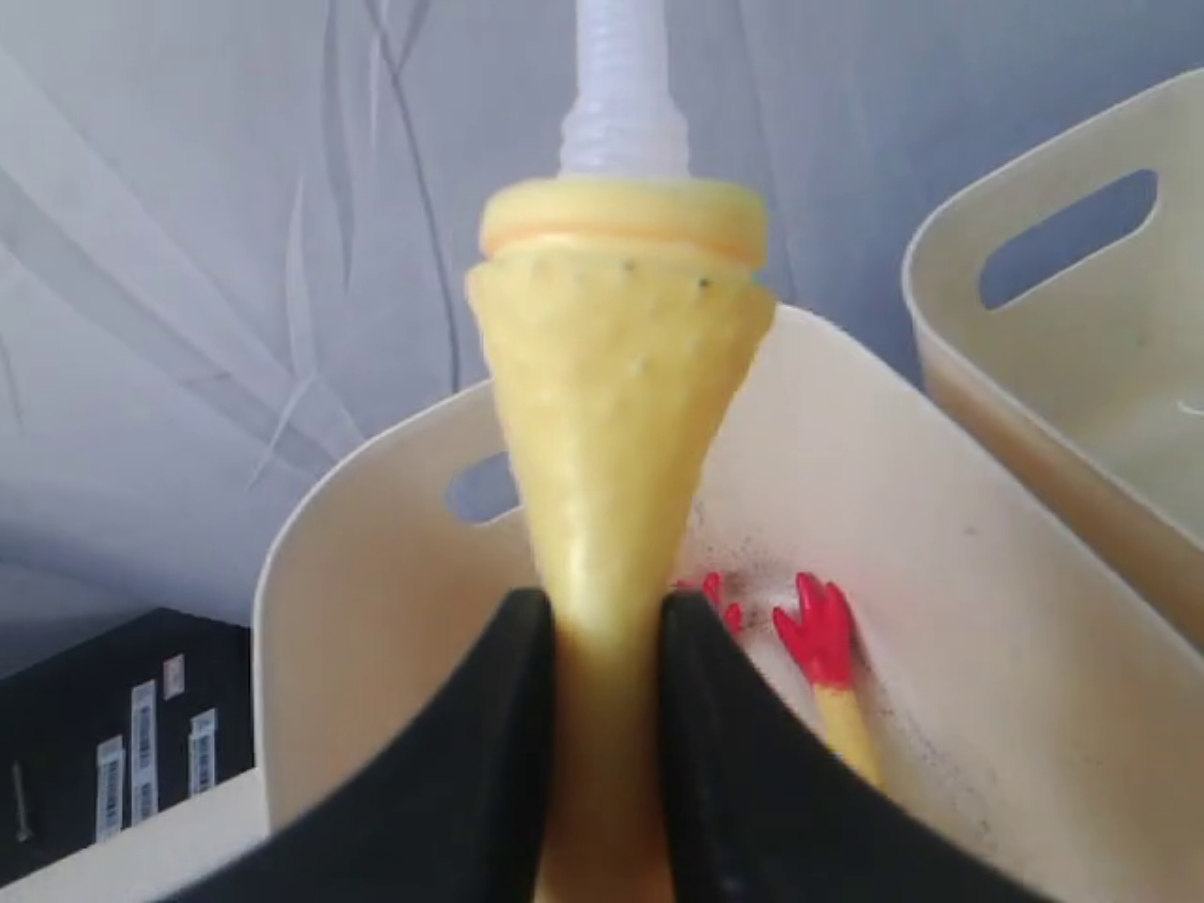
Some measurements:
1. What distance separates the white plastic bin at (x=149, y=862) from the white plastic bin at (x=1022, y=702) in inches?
around 13.0 in
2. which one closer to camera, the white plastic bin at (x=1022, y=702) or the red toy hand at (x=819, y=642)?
the white plastic bin
